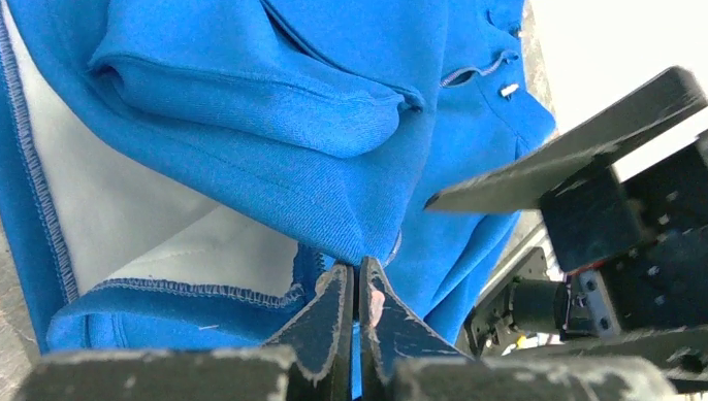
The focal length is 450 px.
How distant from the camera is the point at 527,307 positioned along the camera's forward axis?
1.664 feet

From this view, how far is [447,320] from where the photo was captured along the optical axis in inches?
15.34

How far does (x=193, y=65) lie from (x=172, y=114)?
0.074 ft

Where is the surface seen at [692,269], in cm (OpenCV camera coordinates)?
(14.3, 2.9, 18.4)

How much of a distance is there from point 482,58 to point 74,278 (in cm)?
42.1

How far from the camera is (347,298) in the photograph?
10.8 cm

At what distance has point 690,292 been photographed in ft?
0.608

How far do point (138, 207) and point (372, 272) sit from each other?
18.8cm

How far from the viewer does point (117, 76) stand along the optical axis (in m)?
0.207

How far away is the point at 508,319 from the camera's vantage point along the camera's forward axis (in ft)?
1.698

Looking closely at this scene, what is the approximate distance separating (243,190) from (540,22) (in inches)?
25.84

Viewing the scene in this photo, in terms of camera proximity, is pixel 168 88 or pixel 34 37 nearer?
pixel 168 88

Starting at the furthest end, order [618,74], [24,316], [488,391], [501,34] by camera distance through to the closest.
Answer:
[618,74] > [501,34] > [24,316] > [488,391]

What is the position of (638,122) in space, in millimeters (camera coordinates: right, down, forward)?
(120, -33, 186)

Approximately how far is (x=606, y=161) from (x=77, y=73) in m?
0.260

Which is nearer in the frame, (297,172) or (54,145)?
(297,172)

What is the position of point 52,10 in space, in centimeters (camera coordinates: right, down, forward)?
(-15.6, -9.8, 23.3)

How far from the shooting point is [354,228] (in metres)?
0.147

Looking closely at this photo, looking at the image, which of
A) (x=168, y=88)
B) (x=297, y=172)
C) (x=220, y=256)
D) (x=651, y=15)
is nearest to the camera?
(x=297, y=172)

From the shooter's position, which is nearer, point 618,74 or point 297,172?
point 297,172

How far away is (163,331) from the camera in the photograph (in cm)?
24.5

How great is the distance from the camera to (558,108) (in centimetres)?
69.5
